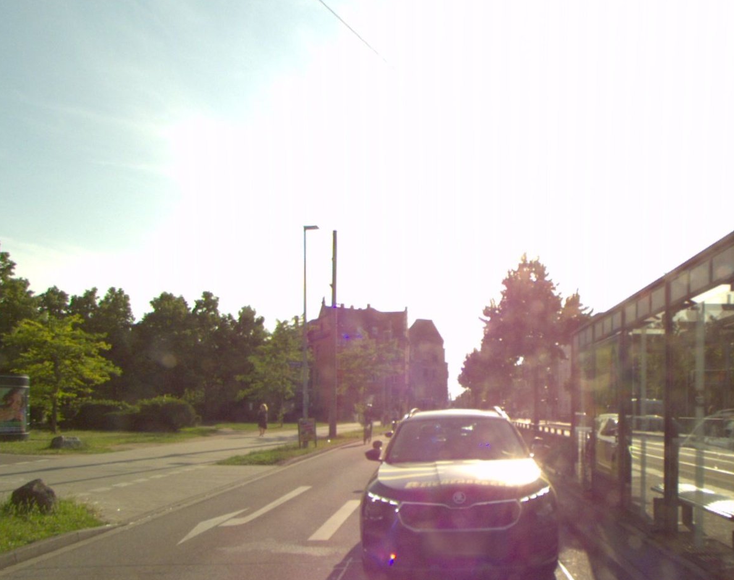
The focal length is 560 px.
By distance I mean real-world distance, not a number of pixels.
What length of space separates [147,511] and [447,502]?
704 centimetres

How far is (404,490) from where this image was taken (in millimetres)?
4757

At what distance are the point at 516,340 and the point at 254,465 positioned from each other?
27.9 ft

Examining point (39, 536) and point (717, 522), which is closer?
point (717, 522)

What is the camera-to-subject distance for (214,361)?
5710 cm

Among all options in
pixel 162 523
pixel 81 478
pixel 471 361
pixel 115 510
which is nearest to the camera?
pixel 162 523

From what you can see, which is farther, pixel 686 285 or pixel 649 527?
pixel 649 527

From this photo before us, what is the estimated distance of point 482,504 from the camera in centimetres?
419

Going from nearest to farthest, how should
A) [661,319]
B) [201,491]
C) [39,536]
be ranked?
[661,319] < [39,536] < [201,491]

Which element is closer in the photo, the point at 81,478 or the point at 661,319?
the point at 661,319

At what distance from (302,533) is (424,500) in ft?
12.3

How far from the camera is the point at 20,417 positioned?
23.4 m

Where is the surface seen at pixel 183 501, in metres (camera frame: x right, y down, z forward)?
(-3.36, 3.96, 10.45)

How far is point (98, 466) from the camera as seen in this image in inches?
612

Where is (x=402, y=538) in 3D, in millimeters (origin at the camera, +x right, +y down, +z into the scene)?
(279, 1914, 4084)

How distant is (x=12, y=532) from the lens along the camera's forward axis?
7432mm

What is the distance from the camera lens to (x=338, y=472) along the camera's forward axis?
1447 cm

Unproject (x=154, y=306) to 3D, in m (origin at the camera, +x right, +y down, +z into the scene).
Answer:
(-18.80, 2.07, 55.59)

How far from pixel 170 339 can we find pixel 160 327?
1.42 meters

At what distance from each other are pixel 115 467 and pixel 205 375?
41872 millimetres

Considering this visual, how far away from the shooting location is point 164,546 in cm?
706

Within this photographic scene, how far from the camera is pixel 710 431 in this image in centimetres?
2662

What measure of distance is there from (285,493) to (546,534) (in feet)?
26.2
